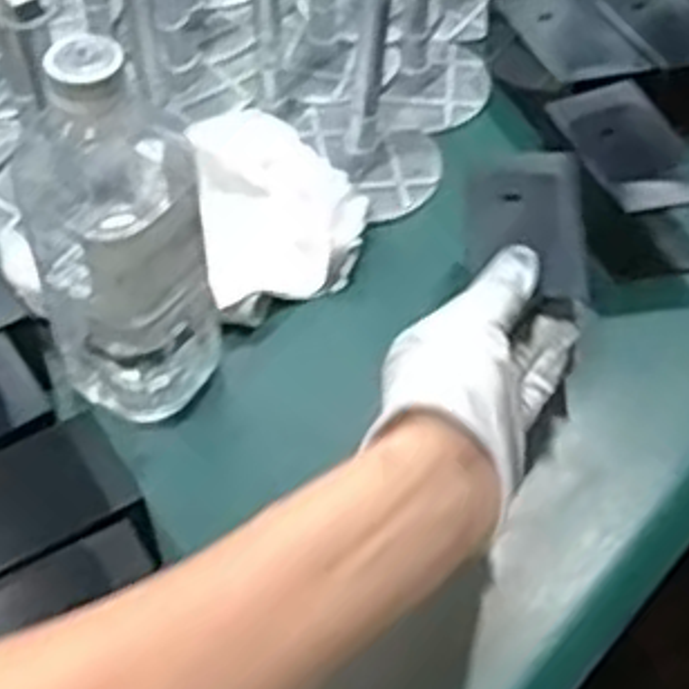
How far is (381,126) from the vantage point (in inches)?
30.15

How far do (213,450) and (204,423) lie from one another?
0.62 inches

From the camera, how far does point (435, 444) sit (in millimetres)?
475

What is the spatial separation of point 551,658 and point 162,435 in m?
0.22

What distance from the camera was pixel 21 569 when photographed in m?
0.52

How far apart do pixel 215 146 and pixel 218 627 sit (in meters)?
0.36

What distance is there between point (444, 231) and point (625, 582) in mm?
237

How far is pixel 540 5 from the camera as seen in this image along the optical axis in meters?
0.76

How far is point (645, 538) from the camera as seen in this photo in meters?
0.59

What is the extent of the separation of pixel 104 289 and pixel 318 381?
14.7cm

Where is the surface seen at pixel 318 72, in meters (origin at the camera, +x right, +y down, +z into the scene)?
(-0.015, -0.171, 0.797)

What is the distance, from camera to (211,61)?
2.610 feet

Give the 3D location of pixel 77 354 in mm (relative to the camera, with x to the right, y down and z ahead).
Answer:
(-130, 5, 635)

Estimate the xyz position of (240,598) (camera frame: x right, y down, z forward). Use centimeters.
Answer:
(-3.4, 8.6, 43.5)

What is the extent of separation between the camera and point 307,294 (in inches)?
26.98

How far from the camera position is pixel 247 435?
0.64 meters

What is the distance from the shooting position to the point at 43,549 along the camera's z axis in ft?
1.73
